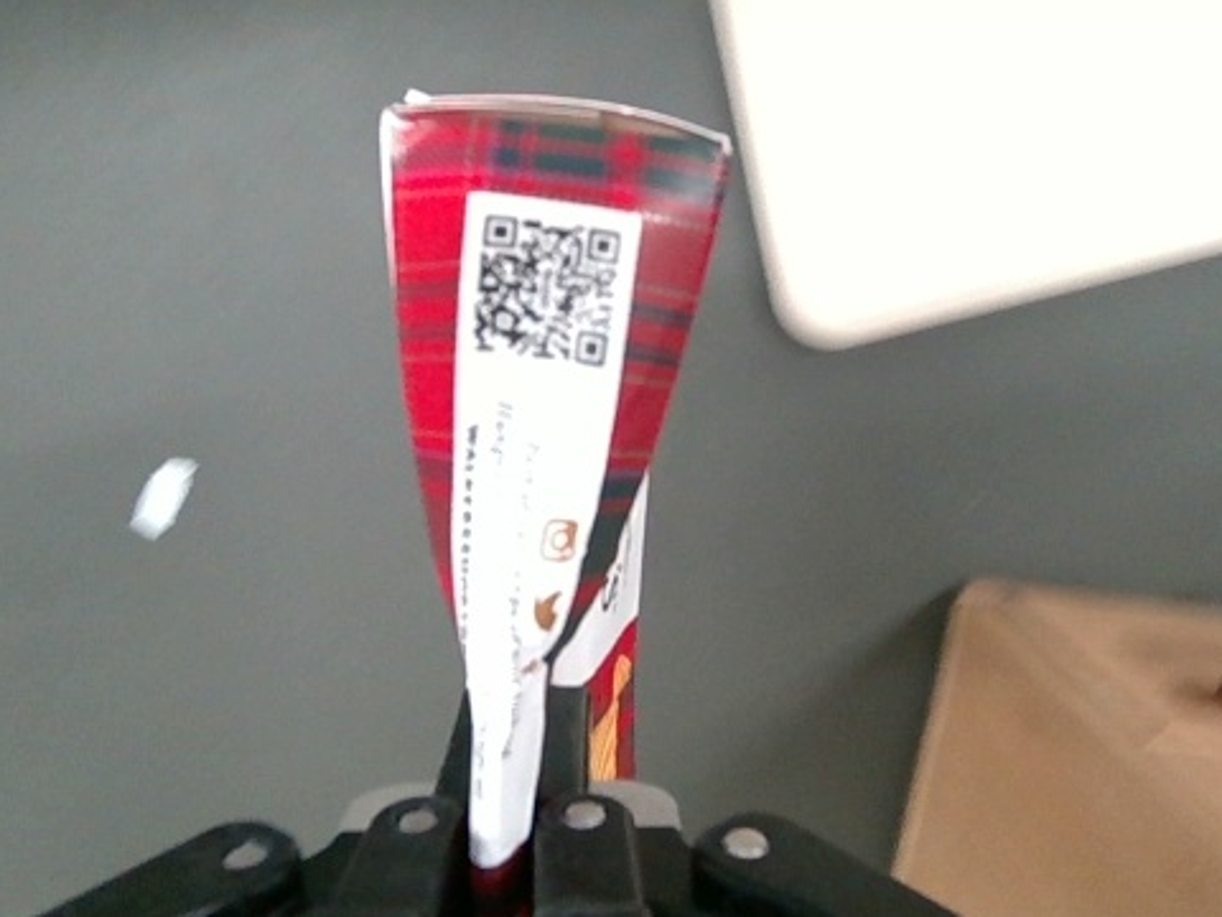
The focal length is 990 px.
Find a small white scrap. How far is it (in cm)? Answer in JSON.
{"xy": [164, 500], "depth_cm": 52.8}
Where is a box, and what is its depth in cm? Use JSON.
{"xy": [548, 403], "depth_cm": 11.3}
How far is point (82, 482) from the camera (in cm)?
52.4
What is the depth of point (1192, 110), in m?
0.504
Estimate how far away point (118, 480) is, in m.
0.524
